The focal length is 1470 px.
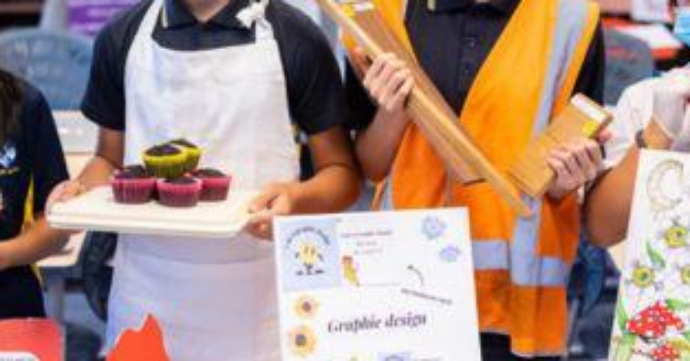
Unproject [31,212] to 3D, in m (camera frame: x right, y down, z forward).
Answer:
(-0.45, 0.05, 2.07)

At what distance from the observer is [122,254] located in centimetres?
213

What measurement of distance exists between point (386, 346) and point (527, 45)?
460 millimetres

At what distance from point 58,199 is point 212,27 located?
1.08 ft

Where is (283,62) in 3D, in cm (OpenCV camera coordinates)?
(-9, -16, 203)

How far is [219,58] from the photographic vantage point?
2.01m

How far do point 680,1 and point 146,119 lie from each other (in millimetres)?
727

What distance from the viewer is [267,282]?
2.08m

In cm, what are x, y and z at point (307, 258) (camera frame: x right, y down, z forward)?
(-5, 10, 183)

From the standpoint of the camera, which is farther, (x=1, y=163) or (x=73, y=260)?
(x=73, y=260)

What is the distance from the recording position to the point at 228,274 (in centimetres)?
204

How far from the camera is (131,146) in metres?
2.06

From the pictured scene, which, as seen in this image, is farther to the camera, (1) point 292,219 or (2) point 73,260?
(2) point 73,260

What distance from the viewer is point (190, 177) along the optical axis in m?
1.88

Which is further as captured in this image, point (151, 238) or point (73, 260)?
point (73, 260)

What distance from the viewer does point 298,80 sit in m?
2.03

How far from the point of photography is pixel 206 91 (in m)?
2.02

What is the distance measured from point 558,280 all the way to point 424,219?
0.93 ft

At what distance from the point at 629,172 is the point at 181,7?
2.11ft

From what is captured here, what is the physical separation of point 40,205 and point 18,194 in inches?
1.7

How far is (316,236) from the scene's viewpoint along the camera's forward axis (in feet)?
6.00
